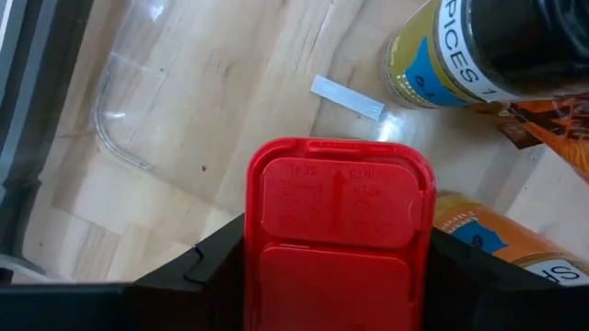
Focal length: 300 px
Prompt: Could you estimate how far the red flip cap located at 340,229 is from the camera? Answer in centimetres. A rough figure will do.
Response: Roughly 7 centimetres from the viewpoint.

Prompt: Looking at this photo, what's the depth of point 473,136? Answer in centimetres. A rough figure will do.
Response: Depth: 16 centimetres.

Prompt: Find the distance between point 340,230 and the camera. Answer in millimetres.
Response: Roughly 72 millimetres.

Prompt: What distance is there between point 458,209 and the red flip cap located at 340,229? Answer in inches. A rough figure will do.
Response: I get 4 inches.

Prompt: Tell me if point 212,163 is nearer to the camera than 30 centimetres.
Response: yes

